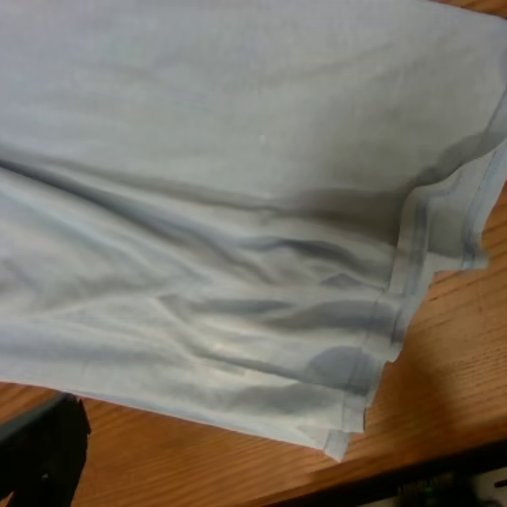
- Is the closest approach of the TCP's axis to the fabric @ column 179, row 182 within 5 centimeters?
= No
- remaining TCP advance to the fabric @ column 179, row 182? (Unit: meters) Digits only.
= 0.217
